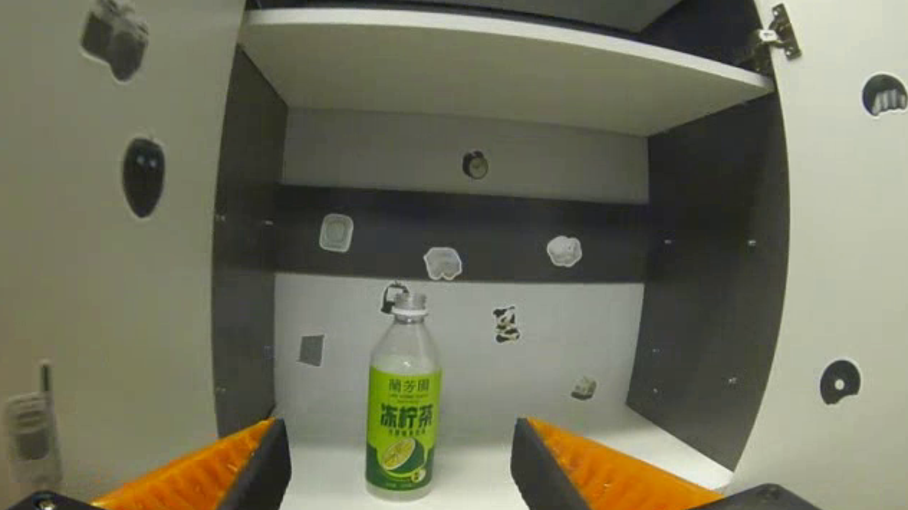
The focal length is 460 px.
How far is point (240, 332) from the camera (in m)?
0.392
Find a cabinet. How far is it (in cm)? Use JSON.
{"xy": [486, 66], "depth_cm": 37.5}
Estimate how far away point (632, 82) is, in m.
0.369
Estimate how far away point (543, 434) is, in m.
0.132
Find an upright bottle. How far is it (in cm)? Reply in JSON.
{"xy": [401, 414], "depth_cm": 33.6}
